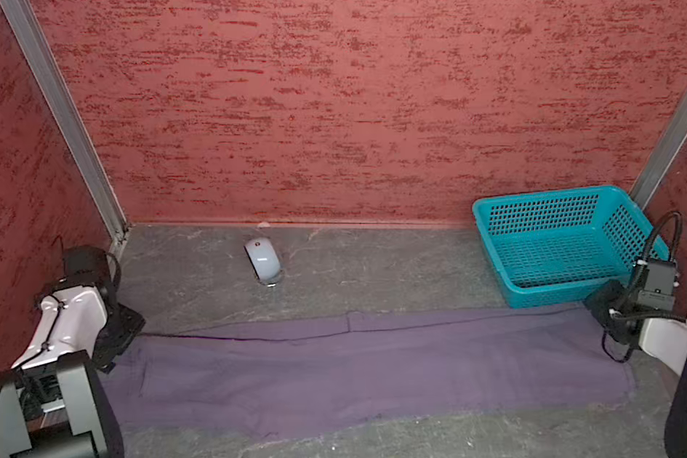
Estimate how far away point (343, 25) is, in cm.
89.9
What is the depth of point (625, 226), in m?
1.154
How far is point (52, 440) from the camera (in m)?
0.493
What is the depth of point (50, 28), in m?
0.915
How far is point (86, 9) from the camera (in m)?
0.891
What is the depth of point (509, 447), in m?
0.911
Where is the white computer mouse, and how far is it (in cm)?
(260, 251), 107.6 cm
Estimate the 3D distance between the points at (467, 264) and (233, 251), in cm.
52.6
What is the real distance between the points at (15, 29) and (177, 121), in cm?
29.5
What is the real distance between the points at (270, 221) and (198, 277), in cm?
22.7
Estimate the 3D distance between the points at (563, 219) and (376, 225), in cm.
43.1
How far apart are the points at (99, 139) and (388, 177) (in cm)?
61.1
